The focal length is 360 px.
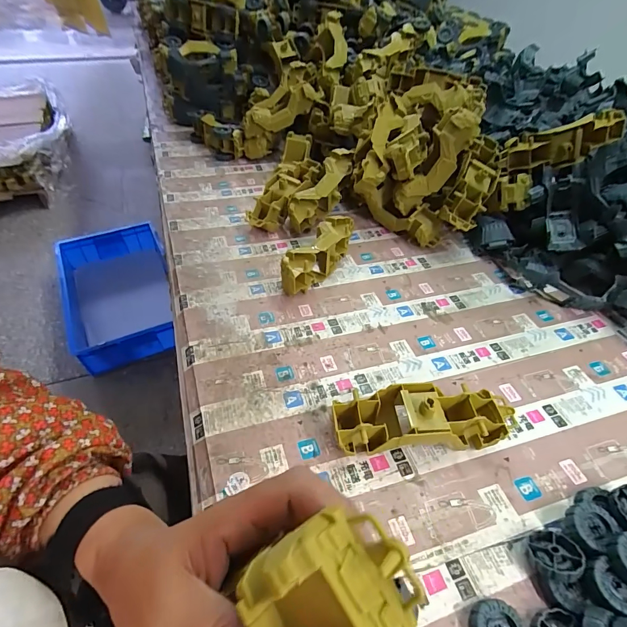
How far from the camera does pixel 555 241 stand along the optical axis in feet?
1.862

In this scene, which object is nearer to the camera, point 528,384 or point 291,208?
point 528,384

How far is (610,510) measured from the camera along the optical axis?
12.74 inches

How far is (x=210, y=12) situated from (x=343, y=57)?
0.321 meters

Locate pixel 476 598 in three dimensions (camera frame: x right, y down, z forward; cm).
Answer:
(13.1, 22.9, 28.9)

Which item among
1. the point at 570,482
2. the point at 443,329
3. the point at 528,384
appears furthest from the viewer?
the point at 443,329

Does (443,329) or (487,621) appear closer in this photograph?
(487,621)

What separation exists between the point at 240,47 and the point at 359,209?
588 millimetres

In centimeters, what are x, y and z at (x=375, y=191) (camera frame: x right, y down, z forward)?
(10.6, -20.9, 64.2)

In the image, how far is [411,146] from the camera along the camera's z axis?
580 mm

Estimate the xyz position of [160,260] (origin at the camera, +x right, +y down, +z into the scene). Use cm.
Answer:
(-69.3, -23.4, 162.8)

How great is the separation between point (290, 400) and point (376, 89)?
0.678 metres

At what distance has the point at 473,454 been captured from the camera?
1.220 feet

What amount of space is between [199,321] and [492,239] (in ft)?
1.559

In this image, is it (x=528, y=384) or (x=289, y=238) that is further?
(x=289, y=238)

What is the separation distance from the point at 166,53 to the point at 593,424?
41.40 inches

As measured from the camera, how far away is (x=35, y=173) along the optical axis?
1.927 metres

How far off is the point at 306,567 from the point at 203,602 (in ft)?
0.213

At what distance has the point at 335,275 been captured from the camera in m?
0.563

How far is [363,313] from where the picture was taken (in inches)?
20.13

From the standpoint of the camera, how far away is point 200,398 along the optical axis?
1.313ft

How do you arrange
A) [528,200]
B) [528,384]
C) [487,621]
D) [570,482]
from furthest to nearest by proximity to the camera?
[528,200] → [528,384] → [570,482] → [487,621]

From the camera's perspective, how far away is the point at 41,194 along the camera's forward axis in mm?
1931
